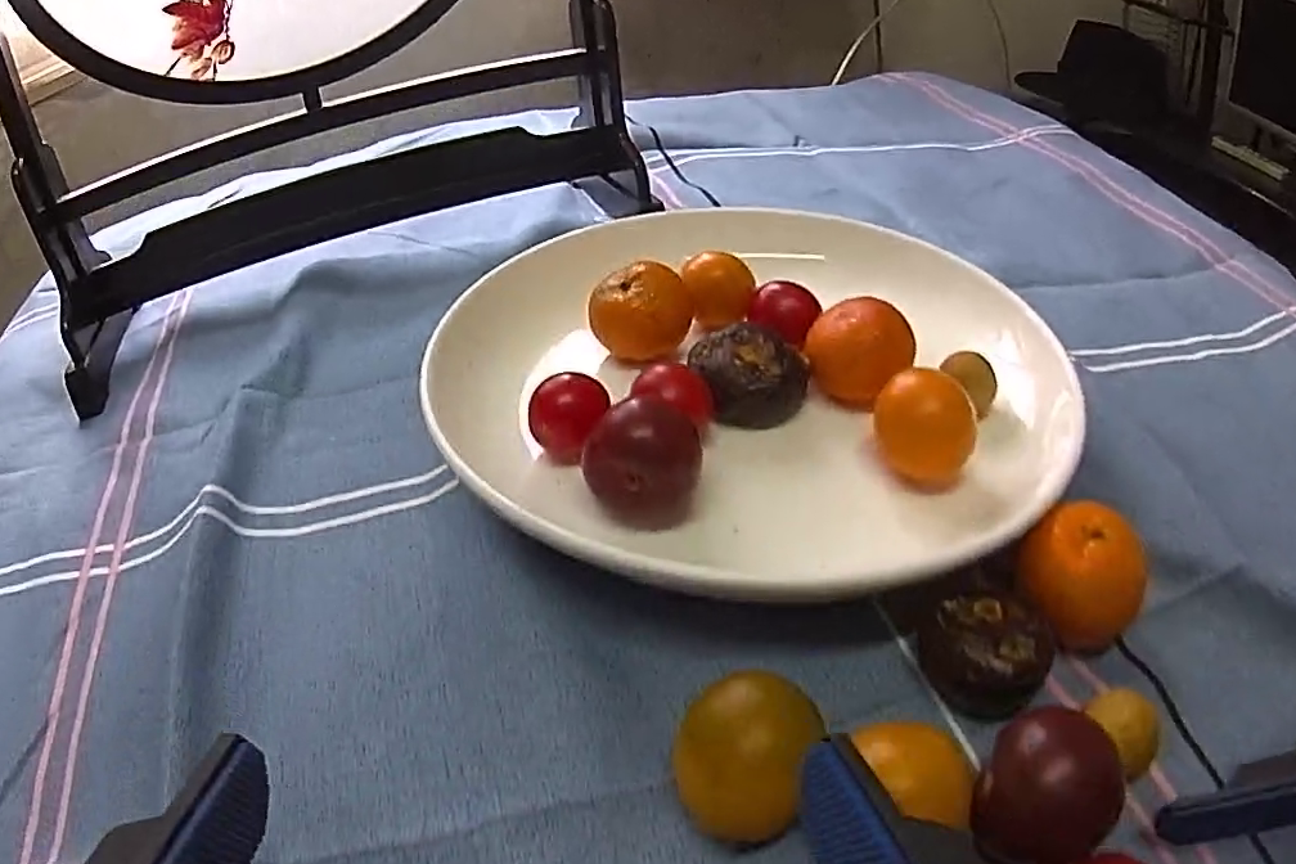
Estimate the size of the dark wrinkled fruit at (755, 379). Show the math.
Actual span ≈ 4.1 cm
Endpoints: (729, 327), (778, 425)
Span in the image = √((778 - 729)² + (425 - 327)²) = 110 px
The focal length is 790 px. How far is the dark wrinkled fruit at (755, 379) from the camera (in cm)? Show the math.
Distance from the camera = focal length · actual span / span in the image = 790 · 4.1 / 110 = 29.4 cm
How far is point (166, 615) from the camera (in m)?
0.26
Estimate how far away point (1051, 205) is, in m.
0.42
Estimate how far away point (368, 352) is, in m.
0.38
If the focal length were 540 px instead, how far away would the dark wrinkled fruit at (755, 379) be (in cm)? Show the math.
Distance from the camera = focal length · actual span / span in the image = 540 · 4.1 / 110 = 20.1 cm
